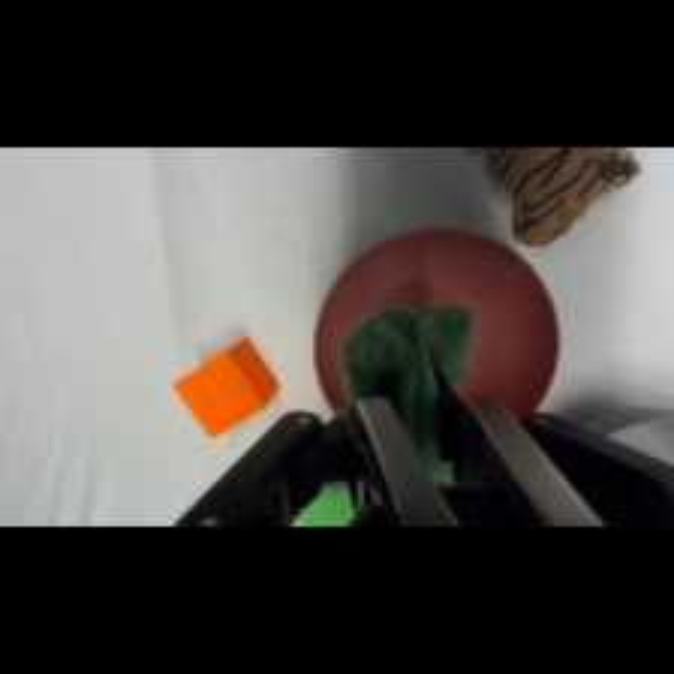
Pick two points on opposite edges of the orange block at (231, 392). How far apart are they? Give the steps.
Actual size ≈ 5.3 cm
Edges: (210, 361), (247, 416)
Size in the image = √((247 - 210)² + (416 - 361)²) = 66 px
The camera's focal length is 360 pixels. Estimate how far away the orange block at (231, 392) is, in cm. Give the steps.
Distance from the camera = focal length × actual size / size in the image = 360 × 5.3 / 66 = 28.9 cm
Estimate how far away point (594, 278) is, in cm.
30.0
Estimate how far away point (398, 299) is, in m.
0.307
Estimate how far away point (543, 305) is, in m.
0.257
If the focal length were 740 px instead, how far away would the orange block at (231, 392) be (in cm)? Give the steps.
Distance from the camera = focal length × actual size / size in the image = 740 × 5.3 / 66 = 59.4 cm
